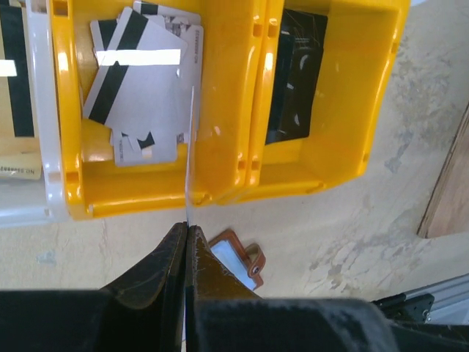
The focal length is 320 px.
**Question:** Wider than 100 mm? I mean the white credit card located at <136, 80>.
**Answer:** No.

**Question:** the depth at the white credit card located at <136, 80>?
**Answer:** 0.248 m.

